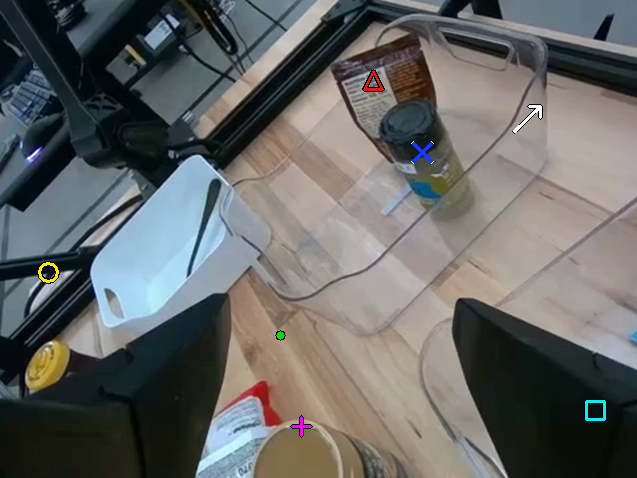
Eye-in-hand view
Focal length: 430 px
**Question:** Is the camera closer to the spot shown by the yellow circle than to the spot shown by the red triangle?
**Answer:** no

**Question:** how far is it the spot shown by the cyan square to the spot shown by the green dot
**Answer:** Somewhere around 37.2 centimetres.

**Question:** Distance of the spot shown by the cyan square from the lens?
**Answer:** Roughly 6.3 centimetres from the viewpoint.

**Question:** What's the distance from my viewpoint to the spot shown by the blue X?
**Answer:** Somewhere near 32.4 centimetres.

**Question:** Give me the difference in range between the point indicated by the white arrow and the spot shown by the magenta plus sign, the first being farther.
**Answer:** The point indicated by the white arrow sits 7.9 centimetres further back.

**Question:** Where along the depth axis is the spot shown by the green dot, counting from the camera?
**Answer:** 42.0 centimetres or so.

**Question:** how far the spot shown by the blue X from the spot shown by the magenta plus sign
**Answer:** Approximately 20.8 centimetres.

